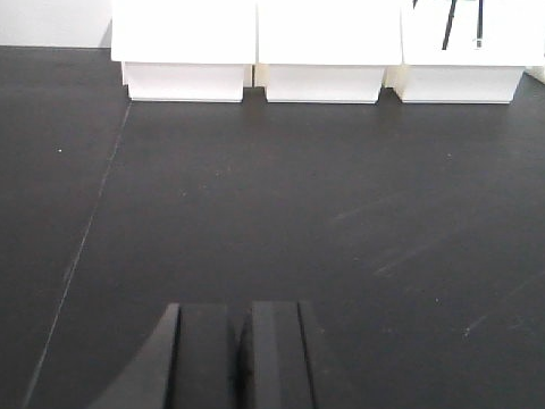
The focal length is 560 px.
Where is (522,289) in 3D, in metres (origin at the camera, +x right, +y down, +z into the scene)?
(0.164, 0.056, 0.383)

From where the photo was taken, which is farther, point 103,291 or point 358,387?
point 103,291

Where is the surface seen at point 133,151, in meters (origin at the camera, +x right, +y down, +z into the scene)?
(-0.131, -0.050, 0.520)

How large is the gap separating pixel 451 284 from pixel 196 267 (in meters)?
0.170

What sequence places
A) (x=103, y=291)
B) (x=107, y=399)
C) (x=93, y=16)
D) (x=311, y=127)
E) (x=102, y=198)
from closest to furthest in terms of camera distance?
(x=107, y=399) < (x=103, y=291) < (x=102, y=198) < (x=311, y=127) < (x=93, y=16)

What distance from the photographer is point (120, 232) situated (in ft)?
1.341

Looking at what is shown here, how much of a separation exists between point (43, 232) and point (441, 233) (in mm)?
296

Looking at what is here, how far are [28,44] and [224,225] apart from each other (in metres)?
0.528

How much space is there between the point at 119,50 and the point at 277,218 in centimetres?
28.0

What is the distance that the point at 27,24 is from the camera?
76.5 centimetres

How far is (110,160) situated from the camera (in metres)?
0.502

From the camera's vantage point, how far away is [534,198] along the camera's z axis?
48.8 centimetres

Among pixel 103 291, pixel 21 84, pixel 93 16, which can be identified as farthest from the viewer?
pixel 93 16

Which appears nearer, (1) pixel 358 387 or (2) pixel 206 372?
(2) pixel 206 372

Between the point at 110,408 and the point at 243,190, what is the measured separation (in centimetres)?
39.5

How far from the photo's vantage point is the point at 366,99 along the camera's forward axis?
0.655 meters

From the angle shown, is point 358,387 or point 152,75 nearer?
point 358,387

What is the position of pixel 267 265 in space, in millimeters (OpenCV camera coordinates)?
(-4, 42, 387)

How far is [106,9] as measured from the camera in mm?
765

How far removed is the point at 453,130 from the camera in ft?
1.977

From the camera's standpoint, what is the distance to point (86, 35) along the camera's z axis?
30.71 inches

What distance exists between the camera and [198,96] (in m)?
0.632

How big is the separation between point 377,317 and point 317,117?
312 millimetres
